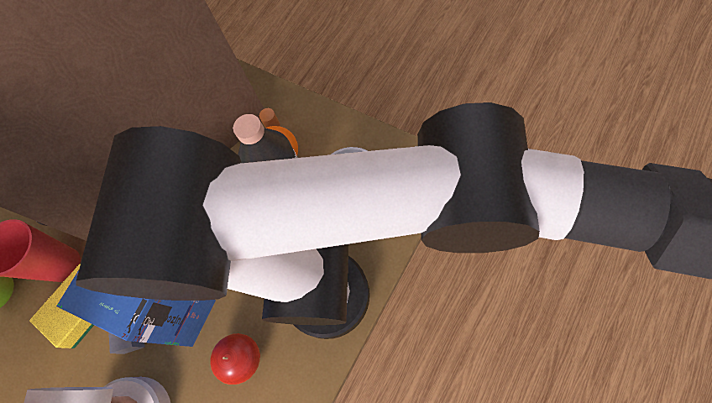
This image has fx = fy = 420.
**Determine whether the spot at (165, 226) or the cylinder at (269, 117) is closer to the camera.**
the spot at (165, 226)

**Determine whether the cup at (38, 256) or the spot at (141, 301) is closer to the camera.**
the spot at (141, 301)

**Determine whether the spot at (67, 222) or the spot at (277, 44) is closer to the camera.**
the spot at (67, 222)

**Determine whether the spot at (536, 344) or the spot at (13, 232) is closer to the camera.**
the spot at (13, 232)

